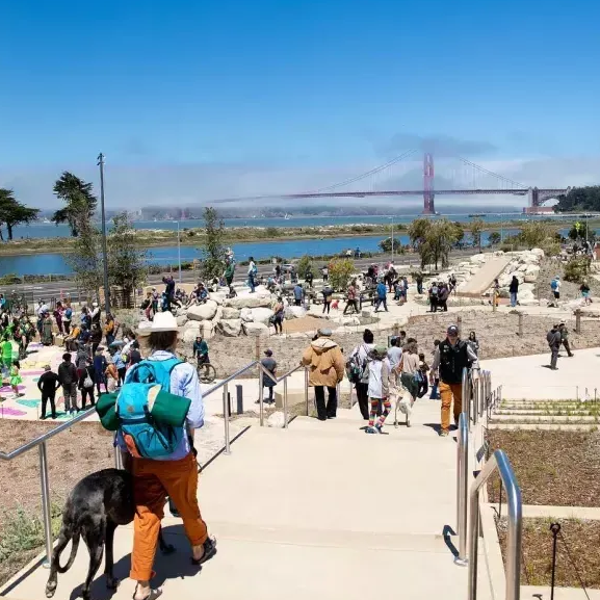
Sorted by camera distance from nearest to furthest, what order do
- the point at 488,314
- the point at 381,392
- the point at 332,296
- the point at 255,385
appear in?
the point at 381,392 < the point at 255,385 < the point at 488,314 < the point at 332,296

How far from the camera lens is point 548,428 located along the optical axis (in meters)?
9.61

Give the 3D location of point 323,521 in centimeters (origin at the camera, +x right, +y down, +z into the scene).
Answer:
(17, 153, 500)

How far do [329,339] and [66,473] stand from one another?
3649 mm

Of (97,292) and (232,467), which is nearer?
(232,467)

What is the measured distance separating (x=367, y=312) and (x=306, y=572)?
21.4 metres

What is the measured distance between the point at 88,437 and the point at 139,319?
1524cm

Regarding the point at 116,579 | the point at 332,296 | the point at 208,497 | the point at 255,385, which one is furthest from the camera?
the point at 332,296

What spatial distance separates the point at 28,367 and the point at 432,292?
14185 millimetres

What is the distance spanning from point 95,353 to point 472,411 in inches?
406

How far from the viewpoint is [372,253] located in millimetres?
62032

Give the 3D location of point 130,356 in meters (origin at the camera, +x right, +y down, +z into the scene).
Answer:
(-3.16, 1.05, 13.39)

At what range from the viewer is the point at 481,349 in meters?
19.4

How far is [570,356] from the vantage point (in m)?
18.3

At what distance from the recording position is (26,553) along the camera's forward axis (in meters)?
4.62

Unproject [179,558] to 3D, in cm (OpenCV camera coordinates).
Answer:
(-72, 154, 428)

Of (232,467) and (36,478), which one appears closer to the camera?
(232,467)

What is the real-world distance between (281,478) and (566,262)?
125 ft

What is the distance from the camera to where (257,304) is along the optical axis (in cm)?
2552

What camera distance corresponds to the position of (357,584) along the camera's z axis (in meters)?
3.97

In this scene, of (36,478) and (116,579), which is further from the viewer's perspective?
(36,478)

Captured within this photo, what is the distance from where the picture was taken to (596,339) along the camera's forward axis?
2045 centimetres

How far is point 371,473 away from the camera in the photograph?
6.03 meters
